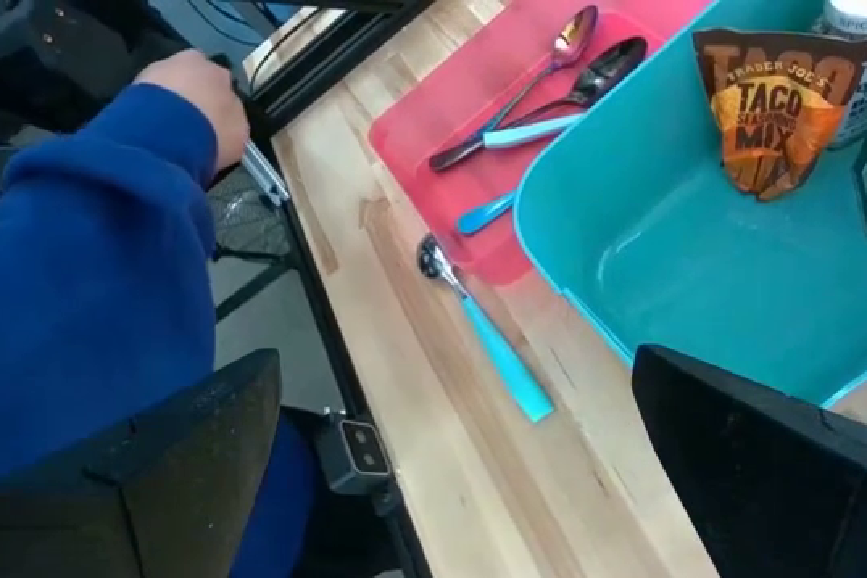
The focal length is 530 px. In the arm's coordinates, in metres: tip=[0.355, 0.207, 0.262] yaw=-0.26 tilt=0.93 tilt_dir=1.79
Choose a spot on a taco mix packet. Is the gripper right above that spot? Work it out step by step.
Taco mix packet: at (759, 110)
Where the gripper would land: (670, 472)
Offset right in the image ≈ 0.093 m
Offset up in the image ≈ 0.191 m
Image right, in the arm's axes = (cos(yaw), sin(yaw)) = (cos(-0.26), sin(-0.26)) = (0.966, -0.257)
Image up, in the arm's axes = (-sin(yaw), cos(yaw)) = (0.257, 0.966)
Move = offset right × image right + offset up × image up = 0.093 × (0.966, -0.257) + 0.191 × (0.257, 0.966) = (0.139, 0.161) m
Goal = tip + move = (0.355, 0.207) + (0.139, 0.161) = (0.494, 0.368) m
Length of the move = √(0.139² + 0.161²) = 0.213 m
Lined up (within 0.02 m)? 0.213 ≥ 0.02, so no
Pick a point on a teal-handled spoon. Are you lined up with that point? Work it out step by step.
Teal-handled spoon: at (490, 342)
Where the gripper would land: (670, 472)
Offset right in the image ≈ -0.107 m
Offset up in the image ≈ 0.098 m
Image right, in the arm's axes = (cos(yaw), sin(yaw)) = (cos(-0.26), sin(-0.26)) = (0.966, -0.257)
Image up, in the arm's axes = (-sin(yaw), cos(yaw)) = (0.257, 0.966)
Move = offset right × image right + offset up × image up = -0.107 × (0.966, -0.257) + 0.098 × (0.257, 0.966) = (-0.078, 0.122) m
Goal = tip + move = (0.355, 0.207) + (-0.078, 0.122) = (0.277, 0.329) m
Length of the move = √((-0.078)² + 0.122²) = 0.145 m
Lined up (within 0.02 m)? 0.145 ≥ 0.02, so no
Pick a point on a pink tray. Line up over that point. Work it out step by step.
Pink tray: at (463, 119)
Where the gripper would land: (670, 472)
Offset right in the image ≈ -0.124 m
Offset up in the image ≈ 0.327 m
Image right, in the arm's axes = (cos(yaw), sin(yaw)) = (cos(-0.26), sin(-0.26)) = (0.966, -0.257)
Image up, in the arm's axes = (-sin(yaw), cos(yaw)) = (0.257, 0.966)
Move = offset right × image right + offset up × image up = -0.124 × (0.966, -0.257) + 0.327 × (0.257, 0.966) = (-0.036, 0.348) m
Goal = tip + move = (0.355, 0.207) + (-0.036, 0.348) = (0.319, 0.555) m
Length of the move = √((-0.036)² + 0.348²) = 0.350 m
Lined up already (within 0.02 m)? 0.350 ≥ 0.02, so no
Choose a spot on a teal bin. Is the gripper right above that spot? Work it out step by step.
Teal bin: at (713, 260)
Where the gripper would land: (670, 472)
Offset right in the image ≈ 0.051 m
Offset up in the image ≈ 0.132 m
Image right, in the arm's axes = (cos(yaw), sin(yaw)) = (cos(-0.26), sin(-0.26)) = (0.966, -0.257)
Image up, in the arm's axes = (-sin(yaw), cos(yaw)) = (0.257, 0.966)
Move = offset right × image right + offset up × image up = 0.051 × (0.966, -0.257) + 0.132 × (0.257, 0.966) = (0.083, 0.114) m
Goal = tip + move = (0.355, 0.207) + (0.083, 0.114) = (0.438, 0.321) m
Length of the move = √(0.083² + 0.114²) = 0.141 m
Lined up (within 0.02 m)? 0.141 ≥ 0.02, so no
